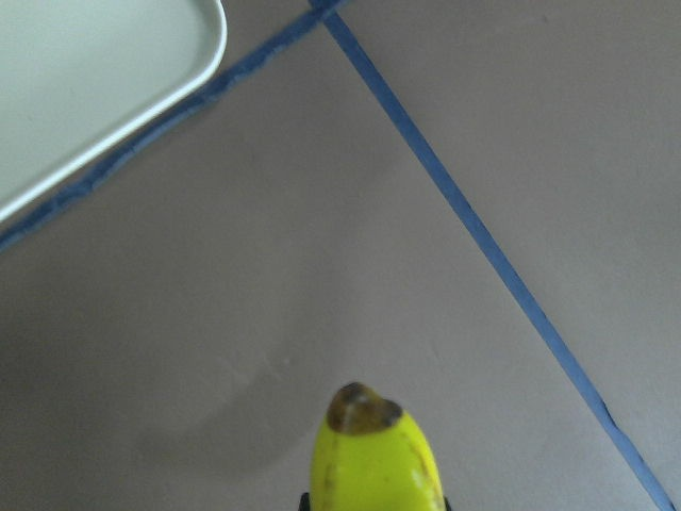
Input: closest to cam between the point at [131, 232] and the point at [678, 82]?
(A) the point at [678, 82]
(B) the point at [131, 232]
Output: B
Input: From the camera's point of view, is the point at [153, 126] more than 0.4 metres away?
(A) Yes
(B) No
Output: B
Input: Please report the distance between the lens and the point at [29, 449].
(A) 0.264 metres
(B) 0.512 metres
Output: A
